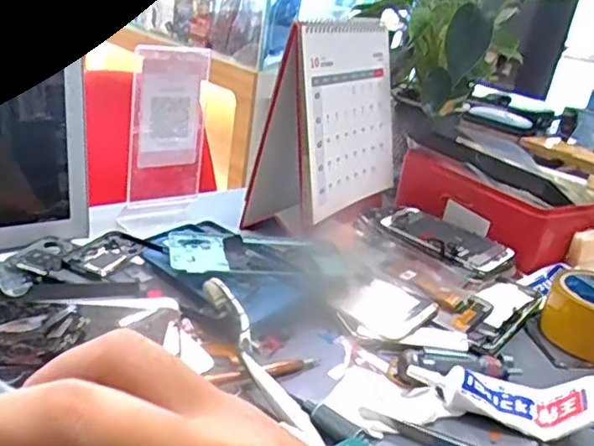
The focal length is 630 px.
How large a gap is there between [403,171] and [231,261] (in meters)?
0.334

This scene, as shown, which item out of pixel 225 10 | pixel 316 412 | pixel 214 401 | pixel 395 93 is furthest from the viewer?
pixel 225 10

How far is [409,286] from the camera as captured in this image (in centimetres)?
58.0

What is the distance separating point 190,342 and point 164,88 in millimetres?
281

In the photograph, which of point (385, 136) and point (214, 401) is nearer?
point (214, 401)

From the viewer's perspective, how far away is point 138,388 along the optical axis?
0.189 meters

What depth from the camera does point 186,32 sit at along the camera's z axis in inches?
104.85

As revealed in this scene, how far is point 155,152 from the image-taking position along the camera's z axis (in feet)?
2.094

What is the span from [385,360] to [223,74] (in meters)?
2.079

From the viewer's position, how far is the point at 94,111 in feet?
2.071

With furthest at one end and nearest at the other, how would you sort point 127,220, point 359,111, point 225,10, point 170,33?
1. point 170,33
2. point 225,10
3. point 359,111
4. point 127,220

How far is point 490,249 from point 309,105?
240 millimetres

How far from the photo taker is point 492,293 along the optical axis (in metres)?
0.596

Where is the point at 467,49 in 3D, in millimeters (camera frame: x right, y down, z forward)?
(225, -229, 826)

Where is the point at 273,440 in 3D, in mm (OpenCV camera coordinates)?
(-7, 66, 189)

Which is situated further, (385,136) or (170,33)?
(170,33)

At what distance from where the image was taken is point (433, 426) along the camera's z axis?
0.434m

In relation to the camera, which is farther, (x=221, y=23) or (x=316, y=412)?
(x=221, y=23)

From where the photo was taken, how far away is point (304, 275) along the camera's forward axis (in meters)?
0.575

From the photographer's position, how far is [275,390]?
423mm

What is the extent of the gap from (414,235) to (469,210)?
0.114 m

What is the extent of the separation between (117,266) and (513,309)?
357 mm

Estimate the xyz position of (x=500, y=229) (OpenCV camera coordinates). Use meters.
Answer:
(0.241, 0.007, 0.742)
